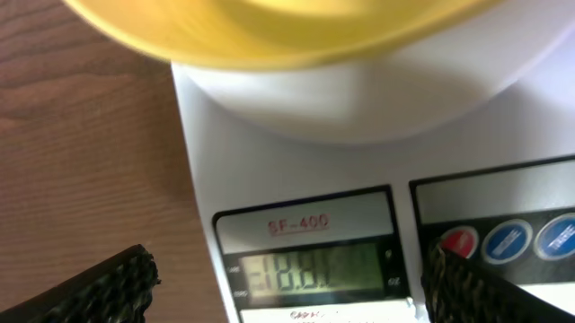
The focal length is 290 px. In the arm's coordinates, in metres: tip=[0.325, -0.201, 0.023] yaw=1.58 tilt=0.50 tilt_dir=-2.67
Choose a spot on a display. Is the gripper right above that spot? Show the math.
Display: at (314, 268)
Going straight down, the gripper lands at: (295, 253)
Error right in the picture ≈ 0.007 m
Error up in the picture ≈ -0.005 m
Picture right, in the arm's axes = (cos(yaw), sin(yaw)) = (cos(1.58), sin(1.58)) = (-0.009, 1.000)
Picture up, in the arm's axes = (-sin(yaw), cos(yaw)) = (-1.000, -0.009)
Move = error right × picture right + error up × picture up = 0.007 × (-0.009, 1.000) + (-0.005) × (-1.000, -0.009) = (0.005, 0.007) m
New position = tip + move = (0.325, -0.201) + (0.005, 0.007) = (0.330, -0.194) m
Length of the move = √(0.005² + 0.007²) = 0.009 m
Lined up (within 0.02 m)? 0.009 < 0.02, so yes
